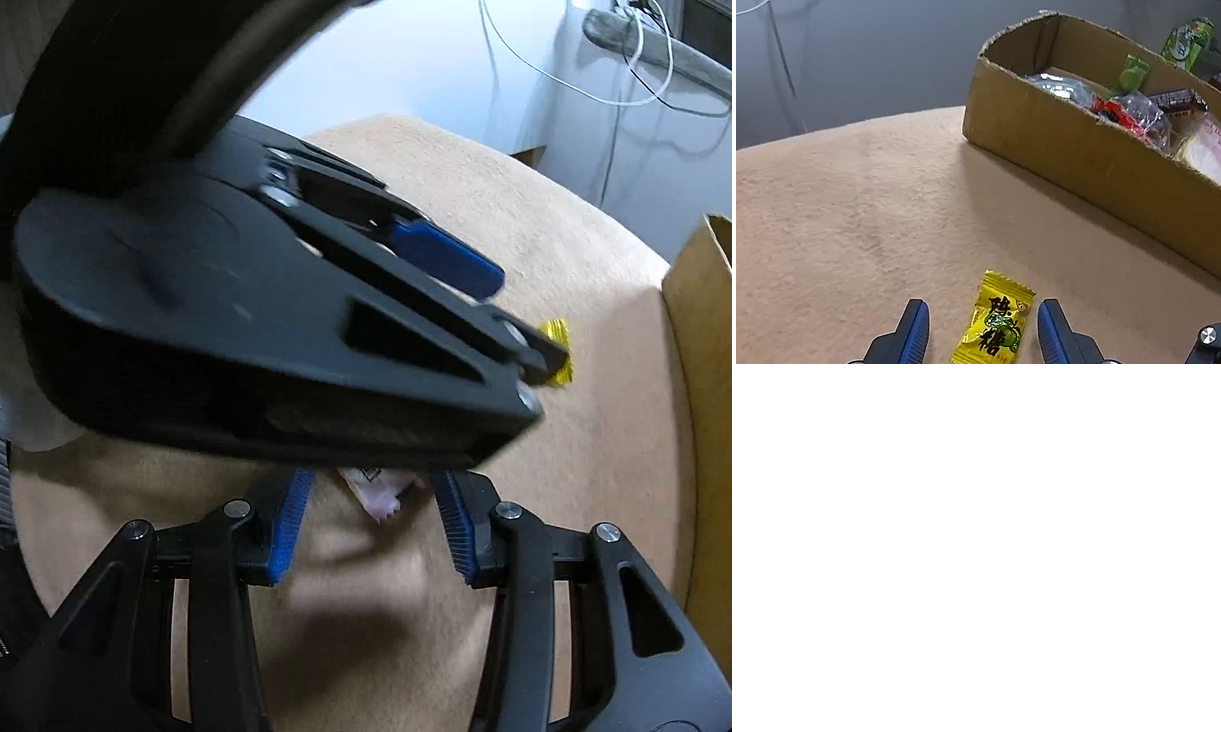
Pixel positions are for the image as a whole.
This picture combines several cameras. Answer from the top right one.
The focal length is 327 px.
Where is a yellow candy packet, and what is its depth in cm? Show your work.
Pixel: (994, 337)
Edges: (970, 320), (1020, 341)
Span in pixels = √((1020 − 970)² + (341 − 320)²) = 54 px
True span ≈ 2.3 cm
Depth = focal length × true span / span in pixels = 327 × 2.3 / 54 = 13.9 cm
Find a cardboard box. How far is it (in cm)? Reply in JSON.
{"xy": [1122, 169], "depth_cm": 15.9}
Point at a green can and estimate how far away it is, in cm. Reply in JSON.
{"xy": [1189, 40], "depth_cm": 66.1}
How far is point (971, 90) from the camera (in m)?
0.179
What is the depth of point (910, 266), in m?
0.151
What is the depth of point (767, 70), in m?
0.450
